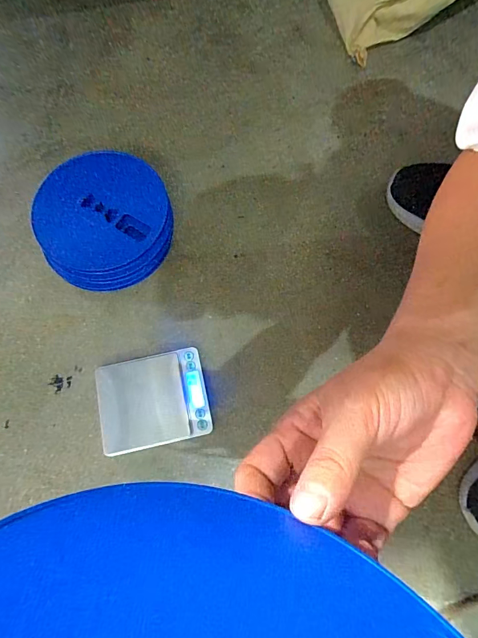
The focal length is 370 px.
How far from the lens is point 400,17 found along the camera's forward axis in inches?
22.30

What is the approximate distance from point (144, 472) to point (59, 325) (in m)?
0.213

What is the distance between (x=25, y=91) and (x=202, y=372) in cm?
55.1

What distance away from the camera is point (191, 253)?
1.645 feet

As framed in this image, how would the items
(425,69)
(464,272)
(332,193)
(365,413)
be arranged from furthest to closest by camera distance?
(425,69) > (332,193) > (464,272) > (365,413)

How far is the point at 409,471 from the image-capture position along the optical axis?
0.186 metres

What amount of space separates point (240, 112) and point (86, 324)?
393 millimetres

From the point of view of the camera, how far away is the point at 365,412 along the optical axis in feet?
0.546

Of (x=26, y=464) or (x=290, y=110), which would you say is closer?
(x=26, y=464)

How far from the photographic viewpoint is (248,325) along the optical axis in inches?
18.76

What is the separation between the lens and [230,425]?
1.440 feet

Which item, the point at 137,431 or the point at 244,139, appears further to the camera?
the point at 244,139

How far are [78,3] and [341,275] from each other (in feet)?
2.219

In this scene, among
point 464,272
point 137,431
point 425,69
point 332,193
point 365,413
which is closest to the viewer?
point 365,413

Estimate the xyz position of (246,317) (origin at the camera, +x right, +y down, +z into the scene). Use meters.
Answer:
(0.010, -0.002, 0.480)

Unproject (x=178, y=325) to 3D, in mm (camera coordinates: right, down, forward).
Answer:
(-78, 8, 474)

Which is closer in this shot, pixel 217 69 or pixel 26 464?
pixel 26 464

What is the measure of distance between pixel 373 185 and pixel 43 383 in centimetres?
51.7

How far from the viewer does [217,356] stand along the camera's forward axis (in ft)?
1.514

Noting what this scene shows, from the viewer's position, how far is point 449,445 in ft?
0.595

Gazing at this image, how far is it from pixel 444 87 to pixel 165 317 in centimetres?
55.8

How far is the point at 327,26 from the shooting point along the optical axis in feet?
2.037

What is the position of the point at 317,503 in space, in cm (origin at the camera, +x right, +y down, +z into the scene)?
(3.2, 7.4, 14.8)
